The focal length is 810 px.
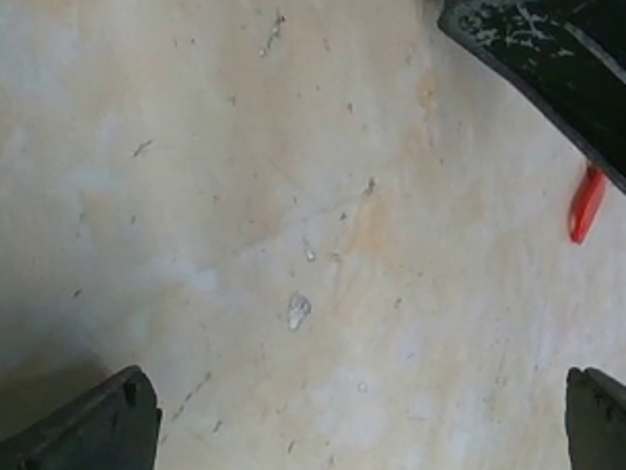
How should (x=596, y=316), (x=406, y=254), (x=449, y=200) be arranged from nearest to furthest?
1. (x=406, y=254)
2. (x=449, y=200)
3. (x=596, y=316)

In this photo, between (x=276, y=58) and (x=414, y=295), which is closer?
(x=276, y=58)

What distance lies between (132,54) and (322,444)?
0.110 meters

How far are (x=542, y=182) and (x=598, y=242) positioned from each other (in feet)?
0.281

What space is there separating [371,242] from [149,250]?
0.262 ft

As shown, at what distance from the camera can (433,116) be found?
0.805ft

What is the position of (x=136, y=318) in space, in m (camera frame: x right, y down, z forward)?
(-0.034, 0.016, 0.157)

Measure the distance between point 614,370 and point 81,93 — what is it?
1.182 ft

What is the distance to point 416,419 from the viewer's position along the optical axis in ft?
0.818

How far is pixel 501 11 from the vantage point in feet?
0.712

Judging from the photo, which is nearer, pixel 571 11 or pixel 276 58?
pixel 276 58

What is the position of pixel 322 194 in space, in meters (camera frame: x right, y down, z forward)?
(0.003, -0.010, 0.202)

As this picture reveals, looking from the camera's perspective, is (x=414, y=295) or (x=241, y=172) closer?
(x=241, y=172)

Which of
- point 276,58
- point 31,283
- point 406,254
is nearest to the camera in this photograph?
point 31,283

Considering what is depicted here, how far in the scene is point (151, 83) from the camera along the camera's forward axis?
0.157 meters

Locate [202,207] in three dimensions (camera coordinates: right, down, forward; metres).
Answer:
(-0.023, -0.006, 0.170)

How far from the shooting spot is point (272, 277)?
0.189 metres

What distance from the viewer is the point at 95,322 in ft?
0.489

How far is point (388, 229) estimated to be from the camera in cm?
22.9

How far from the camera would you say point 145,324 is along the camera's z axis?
159 mm

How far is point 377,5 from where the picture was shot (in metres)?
0.217

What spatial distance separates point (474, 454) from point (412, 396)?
0.184 ft

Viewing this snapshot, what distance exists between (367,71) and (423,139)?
0.115 ft
